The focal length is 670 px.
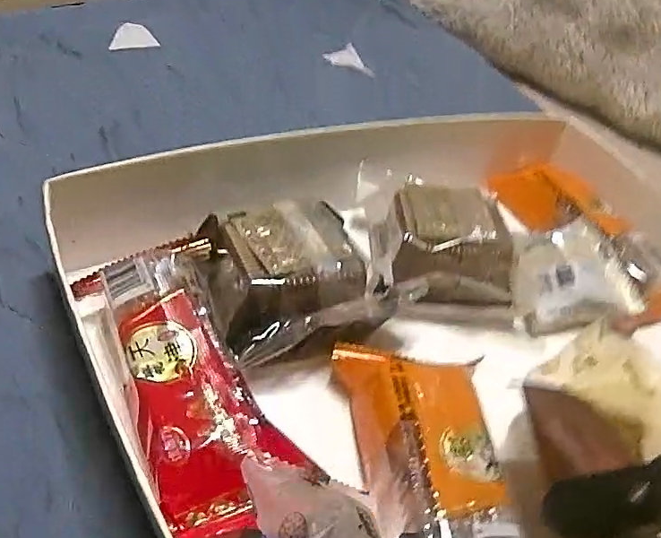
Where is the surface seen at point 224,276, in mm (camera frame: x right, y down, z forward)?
(-42, 3, 265)

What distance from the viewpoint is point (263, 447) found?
208 millimetres

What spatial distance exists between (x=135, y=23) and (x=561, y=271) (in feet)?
1.153

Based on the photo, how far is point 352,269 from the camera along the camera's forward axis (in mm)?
267

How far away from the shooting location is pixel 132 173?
280 mm

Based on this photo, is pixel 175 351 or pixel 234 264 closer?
pixel 175 351

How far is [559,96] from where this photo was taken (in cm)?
57.1

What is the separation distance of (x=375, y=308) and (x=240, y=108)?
198 millimetres

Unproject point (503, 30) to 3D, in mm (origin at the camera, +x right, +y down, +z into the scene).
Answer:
(148, -213, 547)

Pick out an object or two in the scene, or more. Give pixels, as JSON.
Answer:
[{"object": "clear-wrapped snack", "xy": [319, 533]}]

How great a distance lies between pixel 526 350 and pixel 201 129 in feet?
0.720

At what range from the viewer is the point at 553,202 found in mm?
370

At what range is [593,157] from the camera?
1.298 feet

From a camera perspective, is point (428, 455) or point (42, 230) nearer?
point (428, 455)

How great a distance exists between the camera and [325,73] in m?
0.459

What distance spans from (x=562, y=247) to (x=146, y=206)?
0.201 metres

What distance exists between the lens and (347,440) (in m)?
0.244

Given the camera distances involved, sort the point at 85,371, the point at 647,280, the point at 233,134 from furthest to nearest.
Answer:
the point at 233,134
the point at 647,280
the point at 85,371
